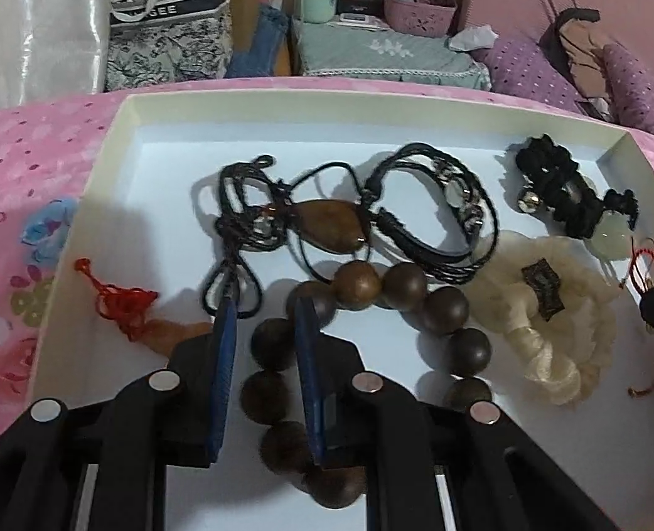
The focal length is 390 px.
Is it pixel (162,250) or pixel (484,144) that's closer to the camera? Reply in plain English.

Pixel (162,250) and pixel (484,144) differ in depth, and the closer of them is pixel (162,250).

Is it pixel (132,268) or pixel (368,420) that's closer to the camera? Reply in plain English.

Pixel (132,268) and pixel (368,420) differ in depth, and the closer of them is pixel (368,420).

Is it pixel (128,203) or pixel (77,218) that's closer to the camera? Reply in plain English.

Pixel (128,203) and pixel (77,218) differ in depth, and the closer of them is pixel (77,218).

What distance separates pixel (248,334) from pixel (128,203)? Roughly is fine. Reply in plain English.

distance from pixel (248,334) to pixel (128,203) is roughly 0.09 meters

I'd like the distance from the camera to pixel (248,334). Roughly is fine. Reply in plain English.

In camera coordinates, pixel (248,334) has a depth of 0.15 meters.

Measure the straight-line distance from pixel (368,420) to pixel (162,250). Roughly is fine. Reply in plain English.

A straight line from pixel (368,420) to pixel (162,250) would be 0.12 meters long.

